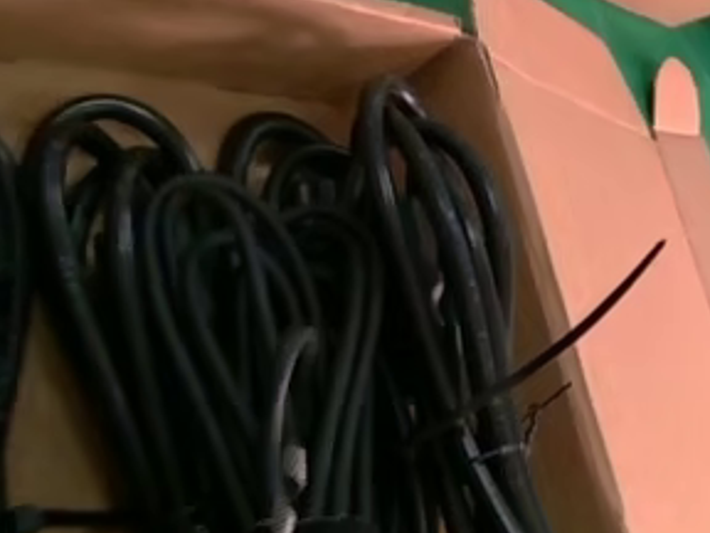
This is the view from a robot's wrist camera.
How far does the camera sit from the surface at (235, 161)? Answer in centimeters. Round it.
26 cm.
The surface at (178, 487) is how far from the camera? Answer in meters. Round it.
0.21 m.
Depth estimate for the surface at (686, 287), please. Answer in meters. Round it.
0.37 m.
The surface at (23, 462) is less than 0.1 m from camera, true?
No.
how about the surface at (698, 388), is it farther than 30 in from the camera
No.
